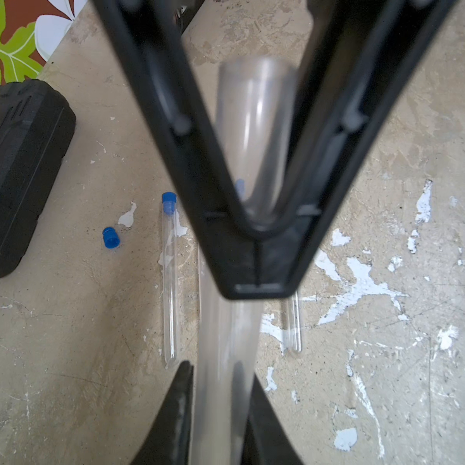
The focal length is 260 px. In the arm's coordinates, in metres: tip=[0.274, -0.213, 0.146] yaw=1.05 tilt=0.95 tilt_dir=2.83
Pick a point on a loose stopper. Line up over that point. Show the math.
Loose stopper: pixel (110, 237)
Spot straight below the gripper: (260, 370)
Gap right in the picture ≈ -0.151 m
Gap up in the picture ≈ 0.121 m
Picture right, in the arm's axes = (cos(yaw), sin(yaw)) = (cos(1.05), sin(1.05)) = (0.498, 0.867)
Picture up, in the arm's axes = (-sin(yaw), cos(yaw)) = (-0.867, 0.498)
Move = gap right × picture right + gap up × picture up = -0.151 × (0.498, 0.867) + 0.121 × (-0.867, 0.498) = (-0.180, -0.071) m
Target = tip + move = (0.274, -0.213) + (-0.180, -0.071) = (0.094, -0.284) m
Distance to move = √((-0.180)² + (-0.071)²) = 0.193 m
Already lined up (within 0.02 m)? 0.193 ≥ 0.02, so no
